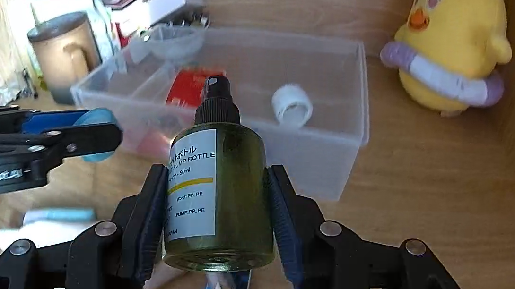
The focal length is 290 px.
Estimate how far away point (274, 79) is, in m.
0.348
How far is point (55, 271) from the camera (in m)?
0.060
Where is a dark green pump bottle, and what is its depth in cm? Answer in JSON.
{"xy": [219, 228], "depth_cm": 8.4}
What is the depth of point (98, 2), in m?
0.366
